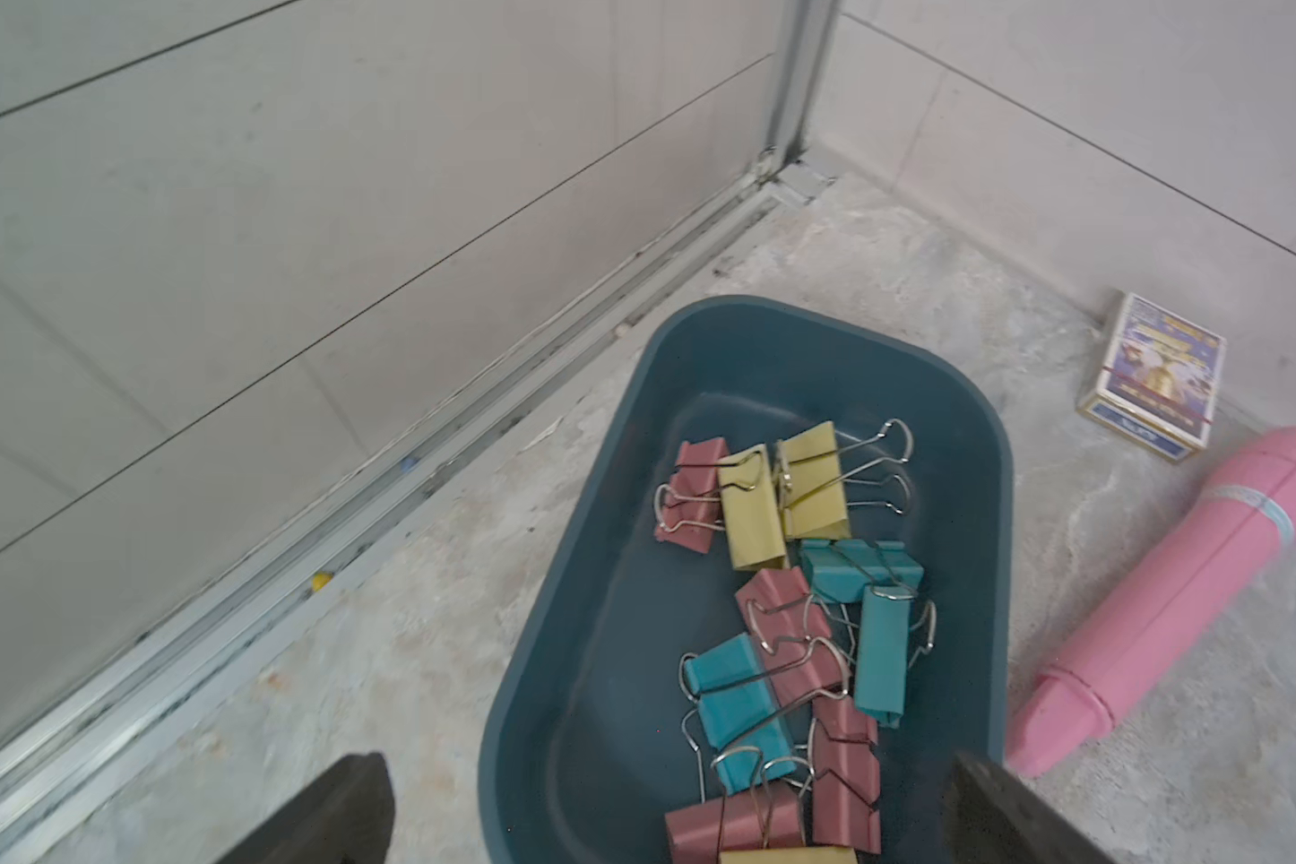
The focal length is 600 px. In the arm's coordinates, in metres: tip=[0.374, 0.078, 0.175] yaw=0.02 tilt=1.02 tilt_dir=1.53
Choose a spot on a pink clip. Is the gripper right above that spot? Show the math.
Pink clip: at (720, 825)
Going straight down, the gripper lands at: (644, 789)
Error right in the image ≈ 0.027 m
Error up in the image ≈ -0.011 m
Image right, in the arm's axes = (cos(yaw), sin(yaw)) = (cos(0.02), sin(0.02)) = (1.000, 0.020)
Image up, in the arm's axes = (-sin(yaw), cos(yaw)) = (-0.020, 1.000)
Move = error right × image right + error up × image up = 0.027 × (1.000, 0.020) + (-0.011) × (-0.020, 1.000) = (0.027, -0.010) m
New position = tip + move = (0.374, 0.078) + (0.027, -0.010) = (0.401, 0.068) m
Length of the move = √(0.027² + (-0.010)²) = 0.029 m
Lined up (within 0.02 m)? 0.029 ≥ 0.02, so no
